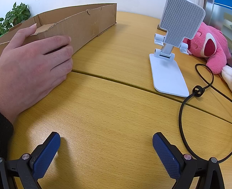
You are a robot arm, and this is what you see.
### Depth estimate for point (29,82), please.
102 mm.

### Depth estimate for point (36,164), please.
51 mm.

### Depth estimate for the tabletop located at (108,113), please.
137 mm.

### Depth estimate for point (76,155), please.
101 mm.

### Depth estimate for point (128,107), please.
145 mm.

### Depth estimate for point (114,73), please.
184 mm.

